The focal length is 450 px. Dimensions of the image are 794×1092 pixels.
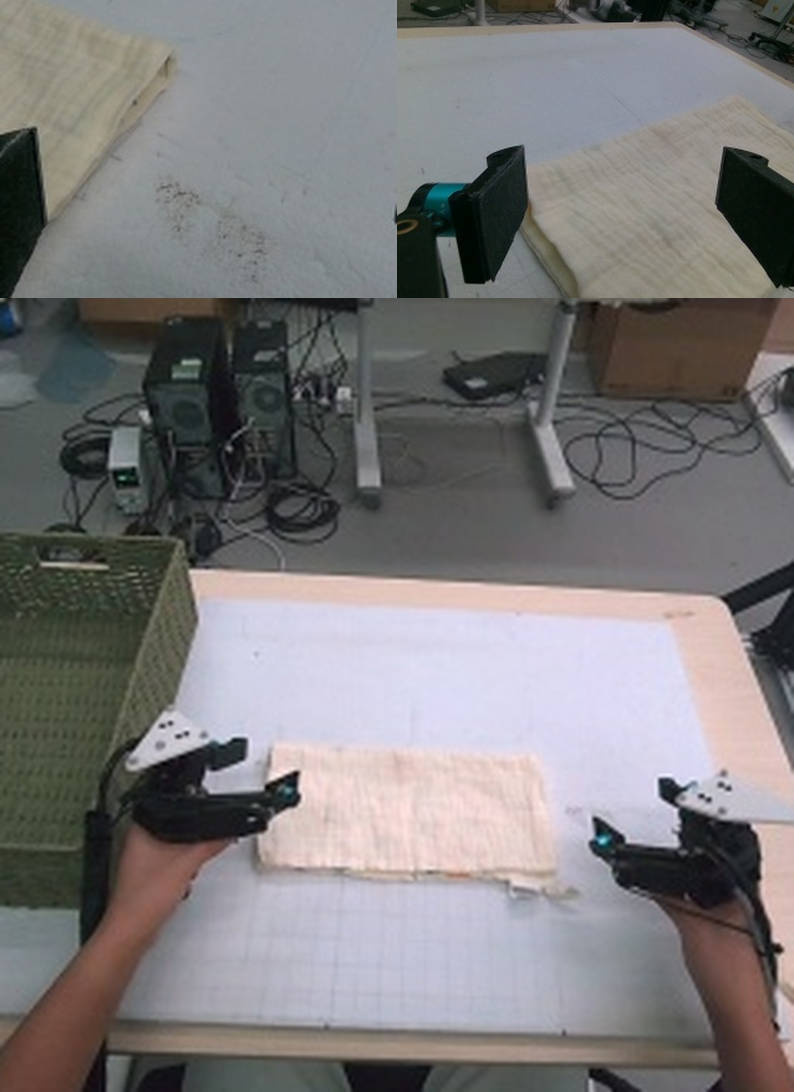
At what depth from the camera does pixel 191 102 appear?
0.700 ft

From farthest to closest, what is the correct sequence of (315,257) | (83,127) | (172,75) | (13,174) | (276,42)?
(276,42)
(172,75)
(83,127)
(315,257)
(13,174)

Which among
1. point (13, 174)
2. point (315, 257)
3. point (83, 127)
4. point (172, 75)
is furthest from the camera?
point (172, 75)

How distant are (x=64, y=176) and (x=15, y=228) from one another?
0.315ft

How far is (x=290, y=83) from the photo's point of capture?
0.745 ft

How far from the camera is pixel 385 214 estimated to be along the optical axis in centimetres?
18.0

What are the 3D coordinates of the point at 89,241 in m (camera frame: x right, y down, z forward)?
(-0.040, 0.033, 0.163)

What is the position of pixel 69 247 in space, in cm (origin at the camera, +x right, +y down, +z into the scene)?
(-4.7, 3.5, 16.1)

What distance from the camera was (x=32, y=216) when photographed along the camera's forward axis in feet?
0.313

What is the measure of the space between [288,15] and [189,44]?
67 mm

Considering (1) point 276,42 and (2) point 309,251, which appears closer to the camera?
(2) point 309,251

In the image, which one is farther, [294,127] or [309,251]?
[294,127]

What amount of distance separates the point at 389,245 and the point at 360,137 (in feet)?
0.177

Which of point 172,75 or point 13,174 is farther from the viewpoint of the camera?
point 172,75

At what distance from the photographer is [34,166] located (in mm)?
98

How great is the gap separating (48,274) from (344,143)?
0.134 meters

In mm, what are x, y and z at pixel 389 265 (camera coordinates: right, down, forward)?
(68, 42, 166)

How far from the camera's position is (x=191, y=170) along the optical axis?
0.187 meters

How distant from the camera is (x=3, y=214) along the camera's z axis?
8.1cm

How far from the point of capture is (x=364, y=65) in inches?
9.49

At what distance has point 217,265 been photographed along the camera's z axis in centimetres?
16.1

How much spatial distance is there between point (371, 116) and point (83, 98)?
136 mm

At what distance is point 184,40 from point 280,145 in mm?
86
